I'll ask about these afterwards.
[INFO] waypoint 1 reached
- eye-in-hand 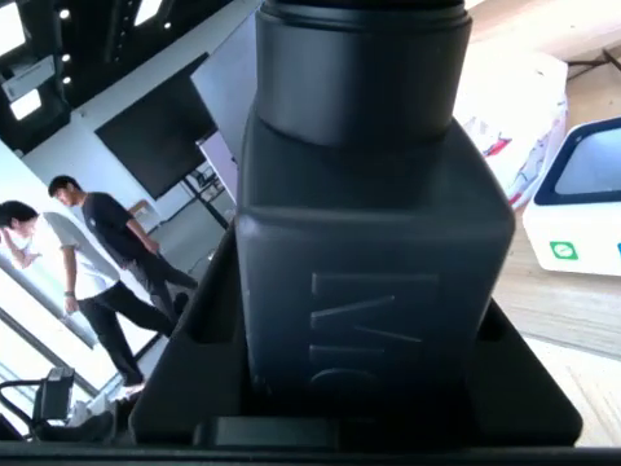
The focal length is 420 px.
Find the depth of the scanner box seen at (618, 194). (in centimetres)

28.4cm

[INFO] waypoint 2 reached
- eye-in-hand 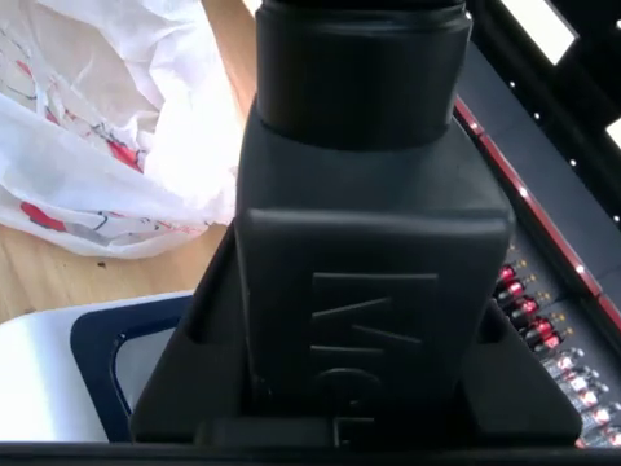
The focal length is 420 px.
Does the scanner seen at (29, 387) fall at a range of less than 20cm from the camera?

yes

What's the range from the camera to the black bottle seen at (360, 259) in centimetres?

5.7cm

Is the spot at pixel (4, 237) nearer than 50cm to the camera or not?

yes

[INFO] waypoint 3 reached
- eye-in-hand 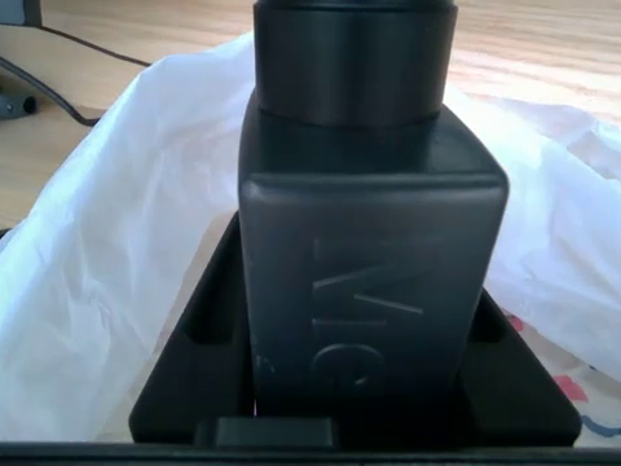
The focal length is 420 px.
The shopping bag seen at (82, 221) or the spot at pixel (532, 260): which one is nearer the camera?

the shopping bag seen at (82, 221)

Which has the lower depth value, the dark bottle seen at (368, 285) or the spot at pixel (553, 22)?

the dark bottle seen at (368, 285)

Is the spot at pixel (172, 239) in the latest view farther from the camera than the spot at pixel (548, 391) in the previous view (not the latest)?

yes

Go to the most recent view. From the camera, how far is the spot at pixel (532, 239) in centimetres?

20.5cm

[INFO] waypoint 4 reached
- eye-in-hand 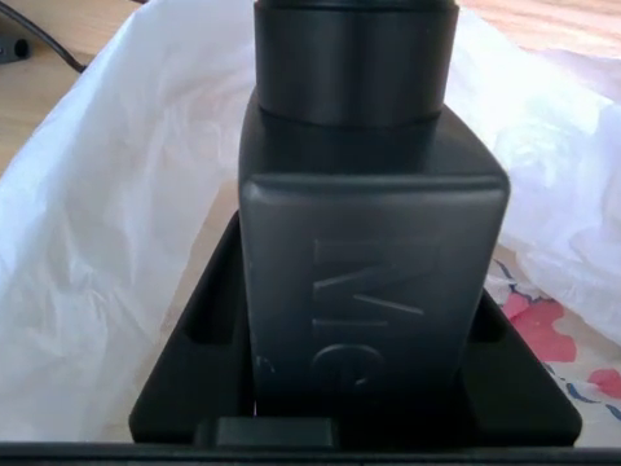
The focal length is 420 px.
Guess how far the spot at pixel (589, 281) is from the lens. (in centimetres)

17.8cm

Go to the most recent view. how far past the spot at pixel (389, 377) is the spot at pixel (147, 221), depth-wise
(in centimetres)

4.1cm

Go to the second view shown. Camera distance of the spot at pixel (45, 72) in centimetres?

32.4cm

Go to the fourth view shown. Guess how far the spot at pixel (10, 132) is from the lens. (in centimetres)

28.4cm

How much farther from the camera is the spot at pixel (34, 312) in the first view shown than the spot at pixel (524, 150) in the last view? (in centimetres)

295.4cm

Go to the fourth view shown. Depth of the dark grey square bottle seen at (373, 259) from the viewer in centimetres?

5.9cm

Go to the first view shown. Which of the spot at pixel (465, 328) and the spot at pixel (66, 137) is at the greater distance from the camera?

the spot at pixel (66, 137)

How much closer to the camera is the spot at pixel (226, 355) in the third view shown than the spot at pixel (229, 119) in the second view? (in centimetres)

35.6cm

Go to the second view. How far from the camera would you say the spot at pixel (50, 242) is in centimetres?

21.9cm

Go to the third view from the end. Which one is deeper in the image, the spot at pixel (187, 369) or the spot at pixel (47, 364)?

the spot at pixel (47, 364)

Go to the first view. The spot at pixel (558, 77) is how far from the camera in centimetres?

49.1cm

